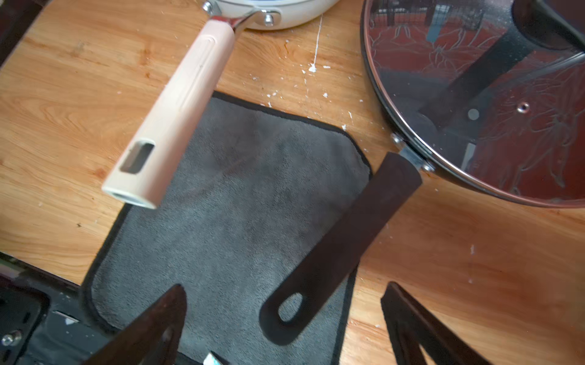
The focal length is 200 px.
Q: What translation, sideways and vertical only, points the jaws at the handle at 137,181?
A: Getting the TCP in line with the handle at 137,181 takes 95 millimeters to the left and 28 millimeters up.
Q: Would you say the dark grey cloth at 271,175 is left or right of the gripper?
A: For alignment with the dark grey cloth, the direction of travel is left.
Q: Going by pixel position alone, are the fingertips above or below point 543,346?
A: In the picture, the fingertips are above point 543,346.
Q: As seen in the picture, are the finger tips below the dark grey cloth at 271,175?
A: Yes.
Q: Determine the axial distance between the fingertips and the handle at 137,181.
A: Only counting the approach direction, the handle at 137,181 is forward of the fingertip plane by 51 millimeters.
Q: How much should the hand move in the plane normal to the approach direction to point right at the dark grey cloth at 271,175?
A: In gripper coordinates, pointing the fingers straight at the dark grey cloth at 271,175 calls for a shift of 21 millimeters to the left and 27 millimeters down.
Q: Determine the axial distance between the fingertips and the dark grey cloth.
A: The approach-axis offset between the TCP and the dark grey cloth is 174 millimeters.
